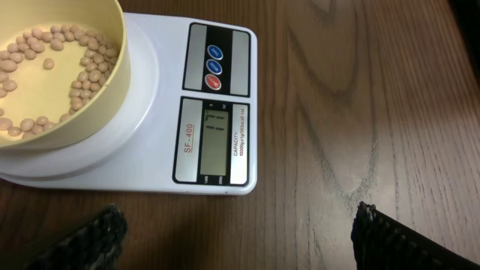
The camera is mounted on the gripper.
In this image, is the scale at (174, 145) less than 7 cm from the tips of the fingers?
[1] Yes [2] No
2

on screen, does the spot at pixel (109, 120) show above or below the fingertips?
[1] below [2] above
2

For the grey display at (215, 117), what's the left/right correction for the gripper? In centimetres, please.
Left by 2.0 cm

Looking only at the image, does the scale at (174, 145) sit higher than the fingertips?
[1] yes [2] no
1

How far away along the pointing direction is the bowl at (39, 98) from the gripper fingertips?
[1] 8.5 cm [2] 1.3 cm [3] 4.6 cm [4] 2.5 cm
1

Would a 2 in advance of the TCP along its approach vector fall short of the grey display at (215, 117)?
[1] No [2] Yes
2

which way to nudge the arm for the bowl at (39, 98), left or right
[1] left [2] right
1

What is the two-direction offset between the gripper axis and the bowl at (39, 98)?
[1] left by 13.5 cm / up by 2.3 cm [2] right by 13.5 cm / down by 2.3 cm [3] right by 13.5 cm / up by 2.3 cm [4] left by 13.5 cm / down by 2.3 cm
1

